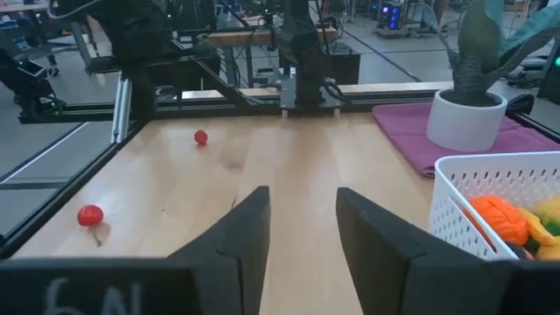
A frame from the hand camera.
Question: Find the distance between the spot at pixel (526, 82) and the camera.
Answer: Maybe 305.2 cm.

Question: Between the tupperware near (490, 189) and the spot at pixel (413, 122), which is nearer the lens?
Answer: The tupperware near (490, 189) is closer.

Question: Is the spot at pixel (99, 87) nearer than 500 cm to the camera or not?
Answer: Yes

Question: Of the two, the spot at pixel (134, 108) and the spot at pixel (90, 198), which is closest to the camera?
Answer: Going with the spot at pixel (90, 198).

Question: Guess how far the spot at pixel (49, 33) is from the lens.
Answer: Maybe 366.7 cm.

Question: What's the camera depth reading for the spot at pixel (378, 169)?
Answer: Roughly 41.4 cm.

